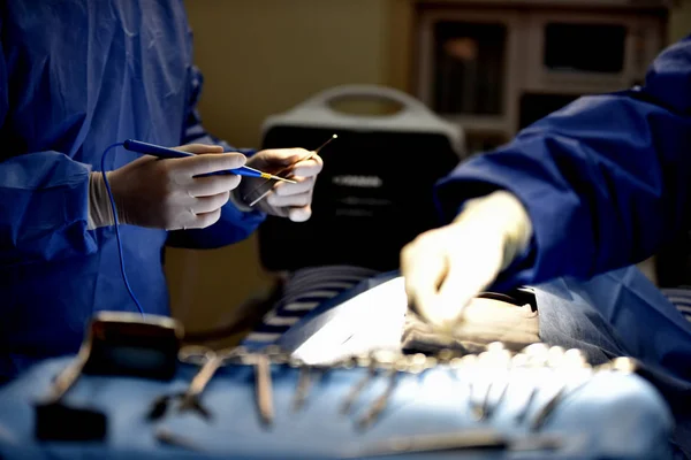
check: width of the forceps at x=198, y=380 < 0.03m? Reply YES or NO.

NO

between the latex surgical glove at x=166, y=190 and the forceps at x=198, y=380 which is further from camera
Reply in plain English.

Comparing the latex surgical glove at x=166, y=190 with the forceps at x=198, y=380, the object at greater depth is the latex surgical glove.

Which one is deeper in the image, the thin wire at x=118, y=228 or the surgical instrument at x=463, y=443? Reply in plain English.

Of the surgical instrument at x=463, y=443 and the thin wire at x=118, y=228, the one sitting further away is the thin wire.

Would you say the surgical instrument at x=463, y=443 is wider than 0.03m? Reply YES or NO.

NO

How long is the surgical instrument at x=463, y=443, measured along its longest visible side (meters)? Reply in plain English.

End to end, the surgical instrument at x=463, y=443 spans about 0.16m.

